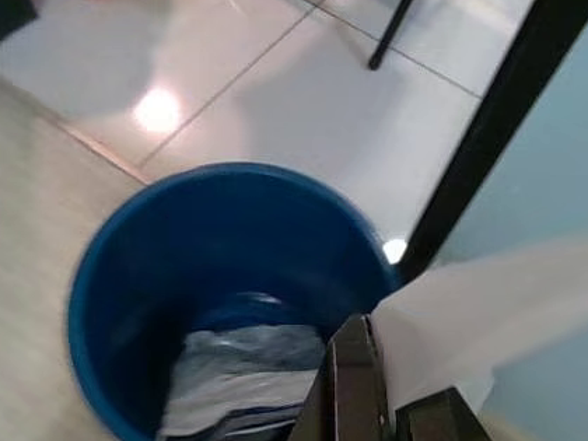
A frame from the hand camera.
| camera range to the spot at pixel x=450, y=385 | 78 mm |
| estimated depth of the spot at pixel x=38, y=25 | 1038 mm |
| direct distance the spot at pixel x=450, y=385–the spot at pixel x=112, y=17 | 1115 mm |
| direct distance the spot at pixel x=38, y=25–the spot at pixel x=219, y=136 | 383 mm |
| the spot at pixel x=112, y=17 camera distance | 1066 mm |
